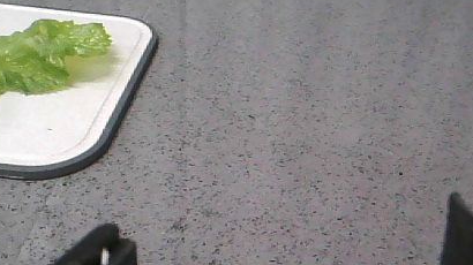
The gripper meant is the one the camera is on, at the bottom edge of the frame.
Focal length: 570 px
the white cutting board at pixel 25,136 distance along gripper axis: 26.9 centimetres
